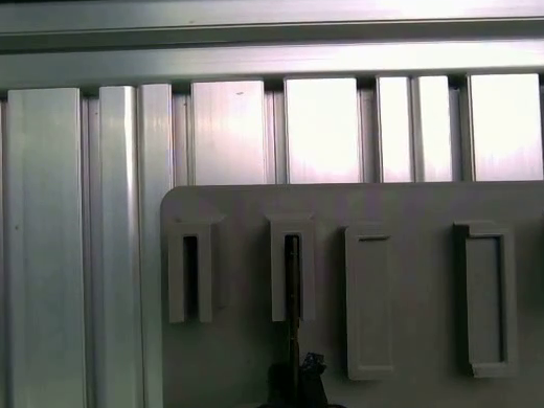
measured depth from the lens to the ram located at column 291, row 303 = 0.153 meters.
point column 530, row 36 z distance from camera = 0.180 meters.
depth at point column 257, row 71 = 0.176 meters.
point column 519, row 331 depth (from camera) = 0.170 meters.
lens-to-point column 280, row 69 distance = 0.177 meters.
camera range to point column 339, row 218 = 0.169 meters.
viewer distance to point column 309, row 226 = 0.155 meters.
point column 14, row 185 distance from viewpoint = 0.173 meters.
